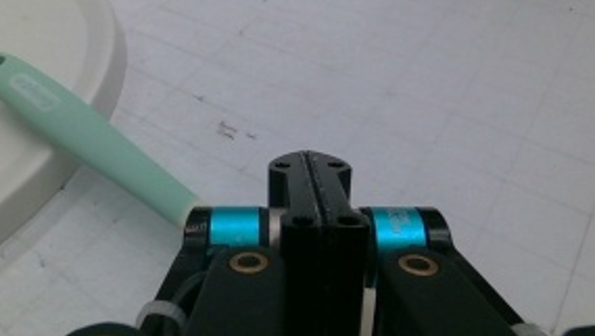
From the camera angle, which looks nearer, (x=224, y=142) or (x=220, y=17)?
(x=224, y=142)

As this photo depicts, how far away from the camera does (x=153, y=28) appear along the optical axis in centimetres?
20.2

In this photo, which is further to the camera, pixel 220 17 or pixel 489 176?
pixel 220 17

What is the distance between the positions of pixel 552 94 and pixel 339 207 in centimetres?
12.5

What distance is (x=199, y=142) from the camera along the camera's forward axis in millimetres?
160

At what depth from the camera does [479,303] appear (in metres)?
0.064

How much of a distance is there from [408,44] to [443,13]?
0.027 m

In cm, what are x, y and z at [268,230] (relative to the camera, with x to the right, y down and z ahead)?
(-0.6, 1.2, 8.4)

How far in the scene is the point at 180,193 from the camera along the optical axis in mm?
129

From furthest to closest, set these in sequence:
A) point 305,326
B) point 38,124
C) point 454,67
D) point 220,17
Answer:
point 220,17 > point 454,67 > point 38,124 > point 305,326

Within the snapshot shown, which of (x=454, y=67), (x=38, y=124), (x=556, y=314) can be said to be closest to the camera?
(x=556, y=314)

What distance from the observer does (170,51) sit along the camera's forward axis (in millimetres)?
192

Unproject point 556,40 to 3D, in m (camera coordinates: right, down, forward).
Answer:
(0.103, -0.051, 0.190)

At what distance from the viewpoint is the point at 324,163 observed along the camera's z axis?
10.2cm

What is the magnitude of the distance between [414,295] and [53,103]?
13.0 centimetres

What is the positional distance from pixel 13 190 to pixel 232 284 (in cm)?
10.3

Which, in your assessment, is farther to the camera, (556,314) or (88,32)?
(88,32)

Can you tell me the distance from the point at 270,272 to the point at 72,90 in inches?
5.08

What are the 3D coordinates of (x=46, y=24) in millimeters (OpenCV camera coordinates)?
(-109, -63, 187)

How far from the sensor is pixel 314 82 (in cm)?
17.8

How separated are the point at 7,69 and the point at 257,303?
5.53 inches

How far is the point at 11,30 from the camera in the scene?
18.5 centimetres

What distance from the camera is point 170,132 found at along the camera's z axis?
6.40 inches
